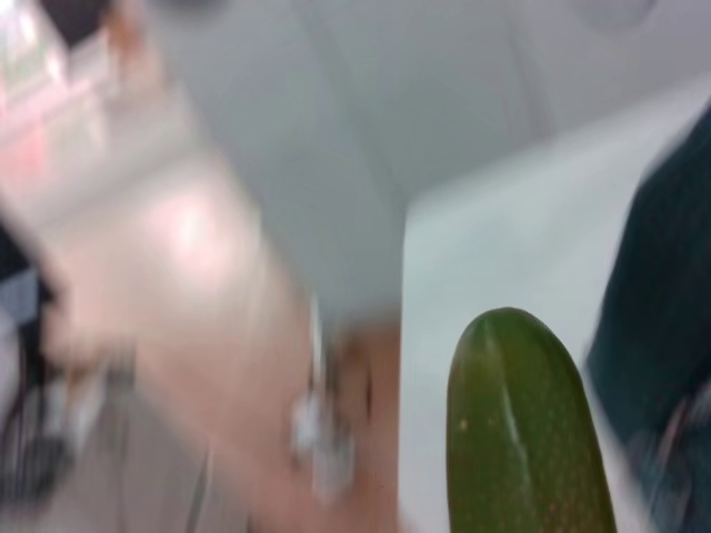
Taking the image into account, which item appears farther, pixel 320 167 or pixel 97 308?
pixel 97 308

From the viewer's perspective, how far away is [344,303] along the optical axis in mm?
1323

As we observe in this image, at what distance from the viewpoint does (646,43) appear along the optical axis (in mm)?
875

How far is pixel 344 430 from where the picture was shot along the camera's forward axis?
4.658 ft

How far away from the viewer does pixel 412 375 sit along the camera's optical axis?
58.2cm

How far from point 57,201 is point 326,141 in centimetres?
109.1

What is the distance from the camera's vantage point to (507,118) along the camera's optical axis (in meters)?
0.988

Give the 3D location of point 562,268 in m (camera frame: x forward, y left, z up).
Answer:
(0.607, -0.180, 0.000)

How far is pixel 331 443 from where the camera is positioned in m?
1.404

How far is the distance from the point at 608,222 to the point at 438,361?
0.211 m

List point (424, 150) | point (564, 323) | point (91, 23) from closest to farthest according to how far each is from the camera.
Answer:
point (564, 323)
point (424, 150)
point (91, 23)

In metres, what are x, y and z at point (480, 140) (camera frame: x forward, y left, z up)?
(1.023, -0.178, 0.195)

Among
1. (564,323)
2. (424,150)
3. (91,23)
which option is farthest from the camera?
(91,23)

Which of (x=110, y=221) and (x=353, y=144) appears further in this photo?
(x=110, y=221)

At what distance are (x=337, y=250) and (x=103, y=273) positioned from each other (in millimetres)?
936

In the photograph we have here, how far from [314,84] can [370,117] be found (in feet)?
0.320

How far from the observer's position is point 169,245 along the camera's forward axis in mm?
1827

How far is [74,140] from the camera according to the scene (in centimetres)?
177.3

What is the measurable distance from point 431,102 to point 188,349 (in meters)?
1.104

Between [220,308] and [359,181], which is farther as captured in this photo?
[220,308]

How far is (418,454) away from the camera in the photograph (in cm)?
50.7

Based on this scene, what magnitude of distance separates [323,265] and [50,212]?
1.006m

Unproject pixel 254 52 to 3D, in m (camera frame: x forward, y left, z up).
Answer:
(1.022, 0.163, 0.326)
